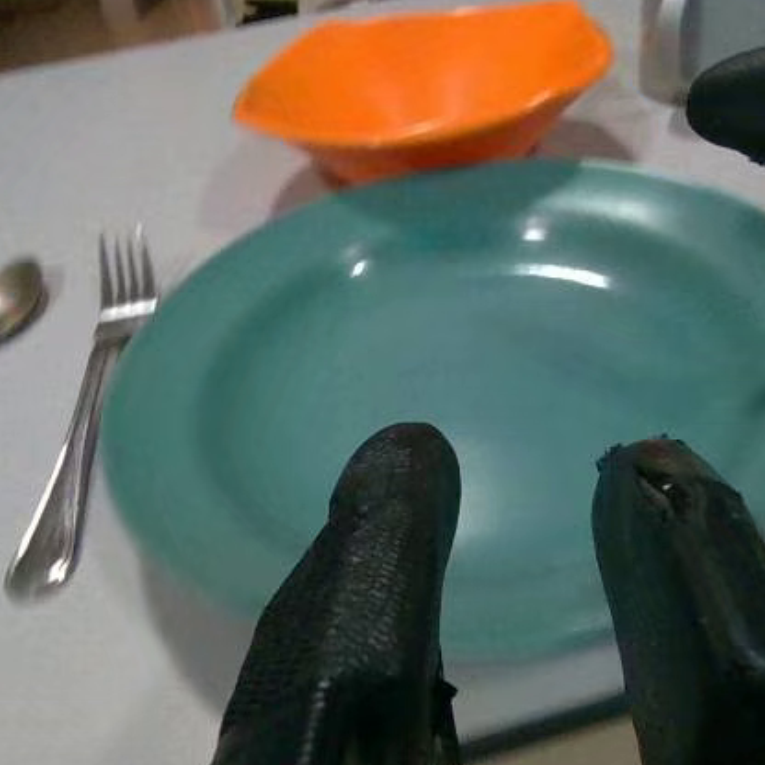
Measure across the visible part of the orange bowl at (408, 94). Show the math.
Actual size ≈ 15.7 cm
Edges: (234, 112), (600, 76)
Apparent size = sqrt((600 - 234)^2 + (112 - 76)^2) = 368 px
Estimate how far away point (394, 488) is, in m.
0.079
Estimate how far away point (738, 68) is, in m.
0.180
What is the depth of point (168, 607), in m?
0.205
